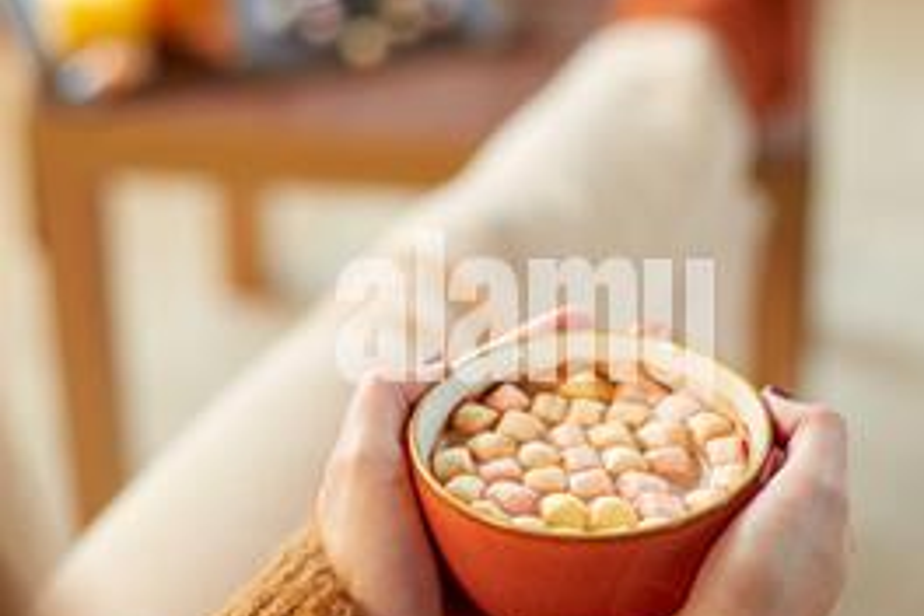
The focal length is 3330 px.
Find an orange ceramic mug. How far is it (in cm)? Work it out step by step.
Position in the image: (579, 561)
Endpoints: (474, 603), (719, 365)
Apparent size = √((719 − 474)² + (603 − 365)²) = 342 px
Actual size ≈ 11.0 cm
Distance = focal length × actual size ÷ apparent size = 3330 × 11.0 ÷ 342 = 107.1 cm
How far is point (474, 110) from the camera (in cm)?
191.3
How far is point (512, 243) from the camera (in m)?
1.43
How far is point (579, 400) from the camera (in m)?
1.08
